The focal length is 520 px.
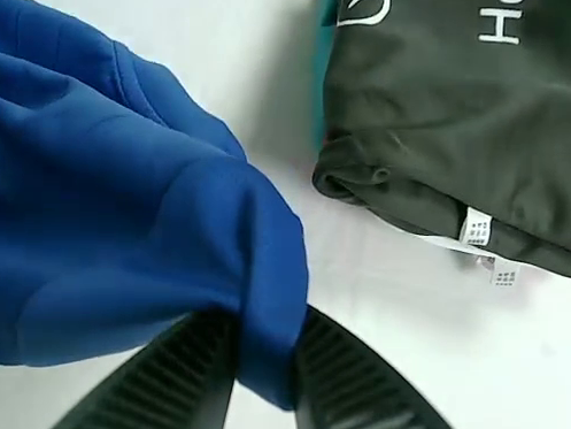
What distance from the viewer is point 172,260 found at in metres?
0.132

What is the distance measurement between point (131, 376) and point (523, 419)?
251 millimetres

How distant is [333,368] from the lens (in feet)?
0.343

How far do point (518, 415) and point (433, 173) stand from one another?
16.2 centimetres

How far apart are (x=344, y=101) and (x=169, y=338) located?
0.442ft

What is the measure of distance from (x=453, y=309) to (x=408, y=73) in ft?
0.437

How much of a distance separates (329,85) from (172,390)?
16.2 cm

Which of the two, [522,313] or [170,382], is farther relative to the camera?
[522,313]

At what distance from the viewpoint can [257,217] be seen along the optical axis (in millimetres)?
129

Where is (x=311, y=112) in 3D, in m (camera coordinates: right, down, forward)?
(0.015, -0.057, 0.289)

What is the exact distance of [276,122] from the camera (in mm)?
284

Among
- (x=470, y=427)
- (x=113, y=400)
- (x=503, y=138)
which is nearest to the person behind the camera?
(x=113, y=400)

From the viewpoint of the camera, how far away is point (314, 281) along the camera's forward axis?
0.889 ft

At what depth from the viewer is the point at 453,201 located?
211 millimetres

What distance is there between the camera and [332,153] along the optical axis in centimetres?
20.1

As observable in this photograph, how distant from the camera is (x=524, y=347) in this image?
0.932 ft

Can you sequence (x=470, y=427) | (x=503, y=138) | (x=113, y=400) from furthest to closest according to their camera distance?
(x=470, y=427) > (x=503, y=138) > (x=113, y=400)

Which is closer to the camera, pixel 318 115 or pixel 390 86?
pixel 390 86

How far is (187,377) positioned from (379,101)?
14.7 cm

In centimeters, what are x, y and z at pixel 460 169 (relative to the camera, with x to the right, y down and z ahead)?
(6.9, -1.8, 20.4)

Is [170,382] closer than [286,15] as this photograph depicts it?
Yes

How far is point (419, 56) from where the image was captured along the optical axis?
227 mm

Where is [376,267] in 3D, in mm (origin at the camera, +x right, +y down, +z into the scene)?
(49, 29, 278)
